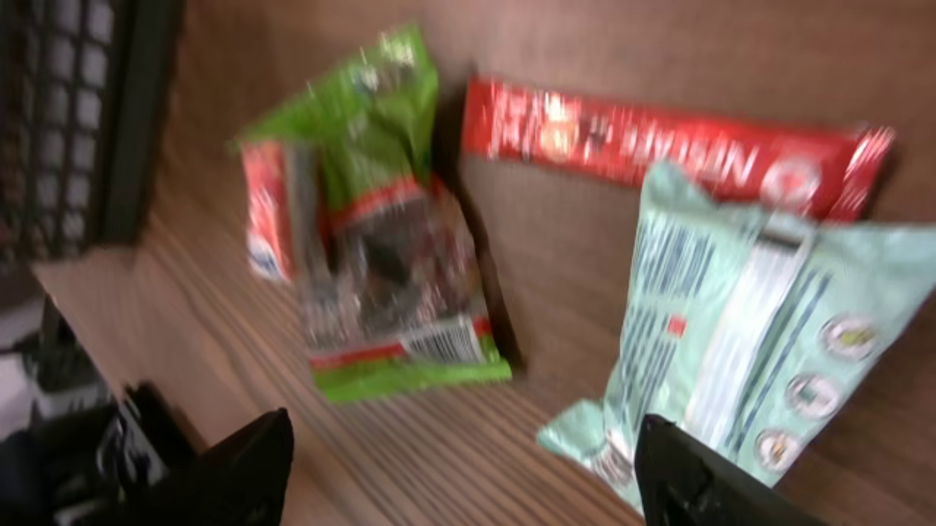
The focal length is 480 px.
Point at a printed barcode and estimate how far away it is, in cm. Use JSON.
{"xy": [443, 344], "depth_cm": 21.9}
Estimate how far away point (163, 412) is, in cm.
43.5
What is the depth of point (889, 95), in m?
0.15
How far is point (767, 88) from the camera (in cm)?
16.4
